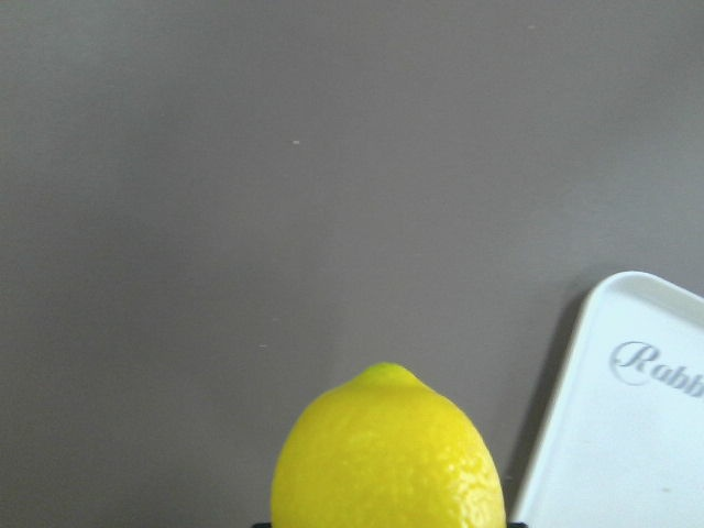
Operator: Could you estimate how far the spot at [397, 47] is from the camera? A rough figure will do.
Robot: 35 centimetres.
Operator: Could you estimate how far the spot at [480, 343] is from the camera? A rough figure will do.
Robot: 29 centimetres.
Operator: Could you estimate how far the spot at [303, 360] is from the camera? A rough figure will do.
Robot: 28 centimetres.
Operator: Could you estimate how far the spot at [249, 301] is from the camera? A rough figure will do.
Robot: 28 centimetres.
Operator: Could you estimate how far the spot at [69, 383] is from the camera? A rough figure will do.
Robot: 26 centimetres.
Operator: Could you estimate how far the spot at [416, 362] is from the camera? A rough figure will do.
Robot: 29 centimetres.
